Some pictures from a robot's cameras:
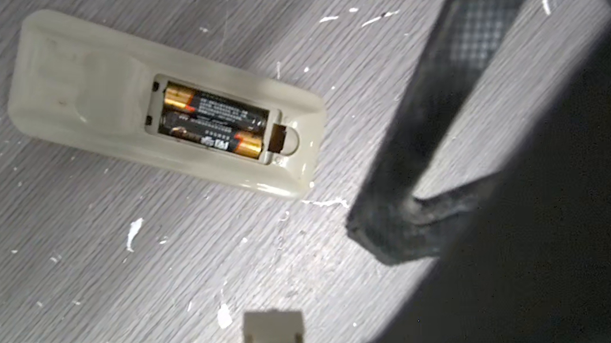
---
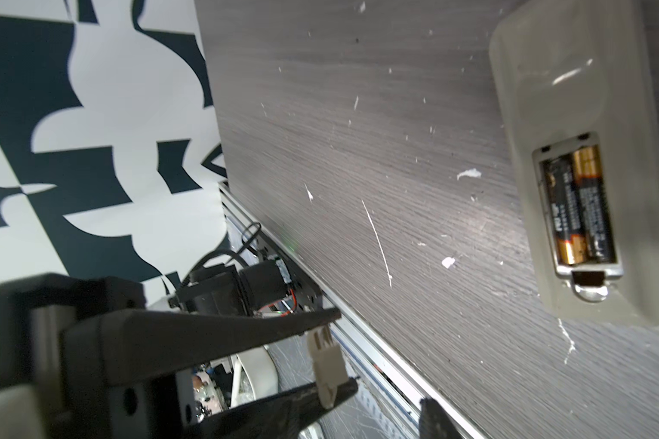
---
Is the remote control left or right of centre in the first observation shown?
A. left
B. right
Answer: A
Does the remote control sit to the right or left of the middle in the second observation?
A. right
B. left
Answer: A
